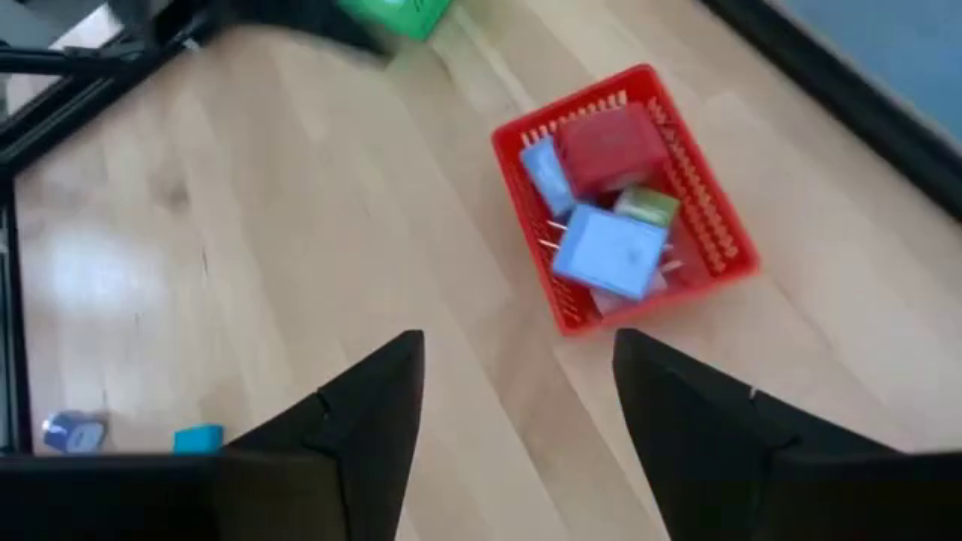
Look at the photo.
**Which edge of the photo, right or left, is the red basket at [719, 257] farther from?**
Left.

**Would a sideways shift to the camera's left take the gripper away from or toward the red block at [612, 151]?**
Away from.

**Is a right pan the correct fix for the red basket at [719, 257] being off-centre?**
Yes.

